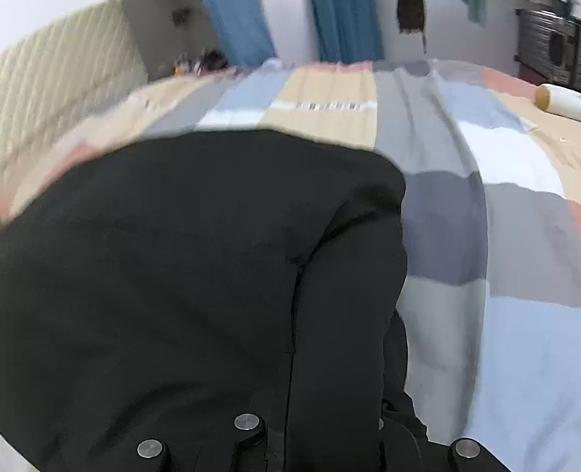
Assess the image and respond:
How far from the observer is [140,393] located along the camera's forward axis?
4.60 inches

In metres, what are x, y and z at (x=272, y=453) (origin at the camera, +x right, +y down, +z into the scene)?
(-0.005, 0.053, 0.063)

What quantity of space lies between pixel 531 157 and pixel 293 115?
0.430m

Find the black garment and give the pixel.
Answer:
[185,268]

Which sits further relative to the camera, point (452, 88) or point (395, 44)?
point (395, 44)

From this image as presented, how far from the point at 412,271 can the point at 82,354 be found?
25.6 centimetres

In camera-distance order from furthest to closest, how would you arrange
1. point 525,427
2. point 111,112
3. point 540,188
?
point 111,112, point 540,188, point 525,427

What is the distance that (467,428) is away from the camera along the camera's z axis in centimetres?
15.4

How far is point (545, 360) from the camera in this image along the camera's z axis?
17.3cm

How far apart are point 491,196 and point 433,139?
14.2 centimetres

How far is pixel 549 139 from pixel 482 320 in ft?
1.430

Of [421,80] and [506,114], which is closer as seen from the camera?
[506,114]

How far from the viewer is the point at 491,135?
0.405 meters

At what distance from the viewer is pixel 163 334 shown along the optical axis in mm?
141

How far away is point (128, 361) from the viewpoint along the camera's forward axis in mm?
128

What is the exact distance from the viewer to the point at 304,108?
0.590 m

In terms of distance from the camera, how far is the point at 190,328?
0.145 m

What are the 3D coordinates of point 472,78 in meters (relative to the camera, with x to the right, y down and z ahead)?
(0.432, -0.406, 0.603)
